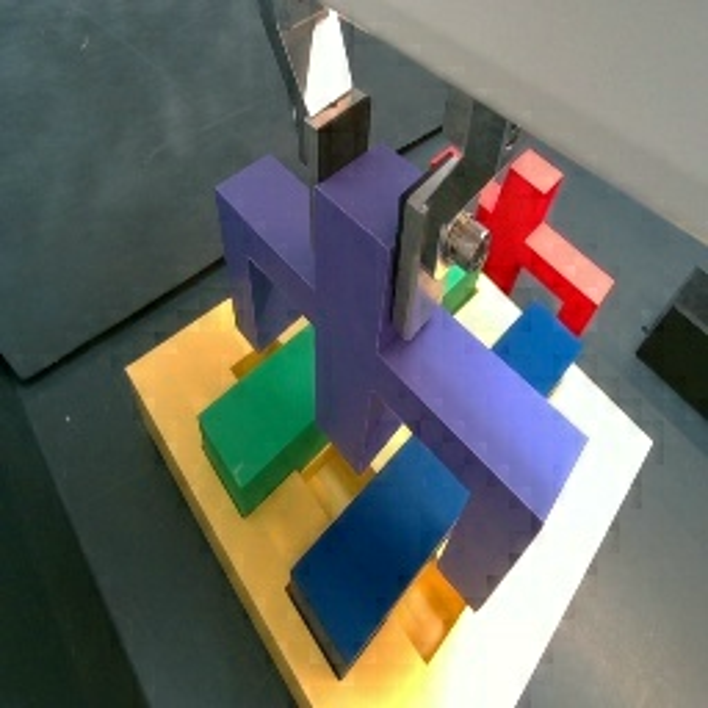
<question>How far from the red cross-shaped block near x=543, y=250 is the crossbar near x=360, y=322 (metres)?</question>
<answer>0.236</answer>
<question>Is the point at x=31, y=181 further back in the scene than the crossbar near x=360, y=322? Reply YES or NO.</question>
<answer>YES</answer>
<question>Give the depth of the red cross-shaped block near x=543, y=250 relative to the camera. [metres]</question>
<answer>0.323</answer>
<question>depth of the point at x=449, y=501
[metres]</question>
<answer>0.207</answer>
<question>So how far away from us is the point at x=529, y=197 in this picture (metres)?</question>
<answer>0.309</answer>
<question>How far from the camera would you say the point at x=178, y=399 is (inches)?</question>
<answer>9.6</answer>
